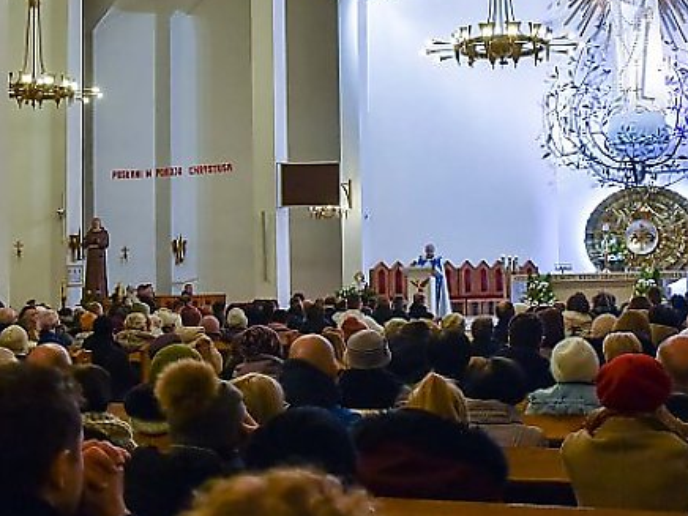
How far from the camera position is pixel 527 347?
5793mm

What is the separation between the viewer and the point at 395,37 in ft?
59.4

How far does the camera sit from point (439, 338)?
530cm

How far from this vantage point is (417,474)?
283 cm

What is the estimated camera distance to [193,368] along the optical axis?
2.88 m

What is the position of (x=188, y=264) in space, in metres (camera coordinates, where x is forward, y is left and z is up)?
(17.43, 2.40, -0.10)

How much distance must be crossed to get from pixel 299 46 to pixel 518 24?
608 centimetres

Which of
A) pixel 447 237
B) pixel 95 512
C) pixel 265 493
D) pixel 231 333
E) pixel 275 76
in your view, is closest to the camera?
pixel 265 493

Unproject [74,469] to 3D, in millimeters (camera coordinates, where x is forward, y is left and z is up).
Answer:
(1790, 423, -333)

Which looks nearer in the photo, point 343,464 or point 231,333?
point 343,464

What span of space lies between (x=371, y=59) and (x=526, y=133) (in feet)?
9.20

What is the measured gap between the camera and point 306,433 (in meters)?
2.61

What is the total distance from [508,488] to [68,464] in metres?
1.80

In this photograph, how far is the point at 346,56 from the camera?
16.9m

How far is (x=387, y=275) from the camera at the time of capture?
17.4 metres

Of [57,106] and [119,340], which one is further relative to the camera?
[57,106]

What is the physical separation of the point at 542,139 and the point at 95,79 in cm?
694

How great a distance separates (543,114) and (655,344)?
39.8ft

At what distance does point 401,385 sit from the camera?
467cm

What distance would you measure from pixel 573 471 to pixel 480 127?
1525cm

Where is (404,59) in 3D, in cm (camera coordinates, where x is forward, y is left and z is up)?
(1809, -99, 324)

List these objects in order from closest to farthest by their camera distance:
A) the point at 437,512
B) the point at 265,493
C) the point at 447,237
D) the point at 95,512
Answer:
the point at 265,493, the point at 95,512, the point at 437,512, the point at 447,237

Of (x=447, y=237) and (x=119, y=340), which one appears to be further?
(x=447, y=237)
